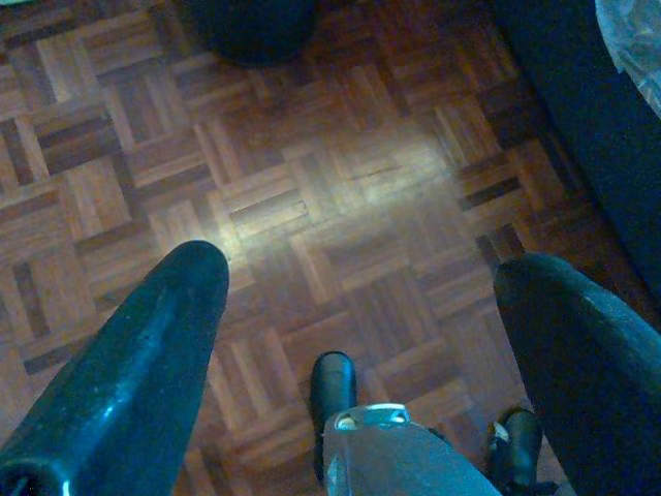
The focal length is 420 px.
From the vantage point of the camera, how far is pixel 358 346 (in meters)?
0.654

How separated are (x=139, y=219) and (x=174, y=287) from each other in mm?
657

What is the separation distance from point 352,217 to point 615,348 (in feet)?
2.060

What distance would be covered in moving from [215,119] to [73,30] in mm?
299

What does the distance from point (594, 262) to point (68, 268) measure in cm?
86.7

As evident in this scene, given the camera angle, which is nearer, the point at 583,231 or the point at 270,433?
the point at 270,433

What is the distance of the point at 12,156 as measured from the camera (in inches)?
26.56

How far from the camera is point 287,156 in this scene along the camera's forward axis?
699 mm

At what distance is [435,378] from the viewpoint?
65.3 centimetres

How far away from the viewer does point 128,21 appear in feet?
2.386

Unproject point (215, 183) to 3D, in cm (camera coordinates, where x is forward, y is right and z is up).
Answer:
(68.4, -19.0, 10.8)

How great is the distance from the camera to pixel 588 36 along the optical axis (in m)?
0.565

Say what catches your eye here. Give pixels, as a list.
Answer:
- bin (253, 26)

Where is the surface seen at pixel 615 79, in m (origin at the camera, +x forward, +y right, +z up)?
(0.553, 0.387, 0.231)

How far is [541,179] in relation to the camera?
72.4cm

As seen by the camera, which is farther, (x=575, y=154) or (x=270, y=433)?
(x=575, y=154)

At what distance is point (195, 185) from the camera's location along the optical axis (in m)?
0.682
